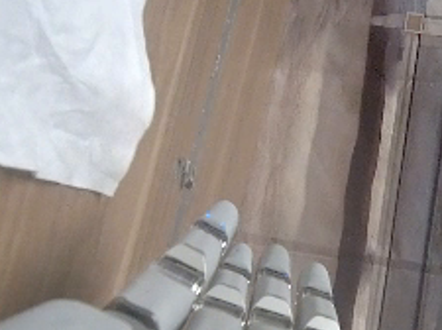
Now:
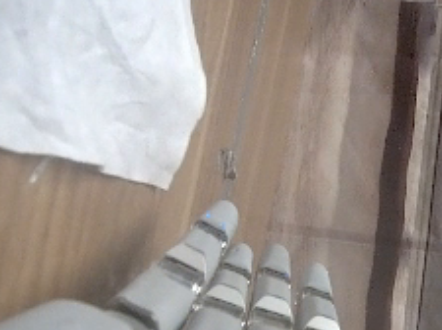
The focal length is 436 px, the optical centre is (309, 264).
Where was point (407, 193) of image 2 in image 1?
[371, 210]
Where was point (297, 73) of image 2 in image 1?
[267, 88]
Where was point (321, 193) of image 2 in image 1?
[287, 206]
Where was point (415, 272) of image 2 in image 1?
[376, 287]
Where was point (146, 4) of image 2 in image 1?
[89, 18]
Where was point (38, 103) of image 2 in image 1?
out of view
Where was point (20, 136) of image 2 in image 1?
out of view
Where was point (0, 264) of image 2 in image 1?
out of view
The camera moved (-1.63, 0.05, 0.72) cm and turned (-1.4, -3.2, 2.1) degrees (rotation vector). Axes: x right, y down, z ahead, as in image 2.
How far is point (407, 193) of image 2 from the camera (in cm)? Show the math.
Same point in image 1: (371, 210)
Lens distortion: small, but non-square pixels can throw off triangulation
Depth ~ 57.5 cm
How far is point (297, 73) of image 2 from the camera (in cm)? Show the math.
Same point in image 1: (267, 88)
Lens distortion: small, but non-square pixels can throw off triangulation
Depth ~ 56.4 cm
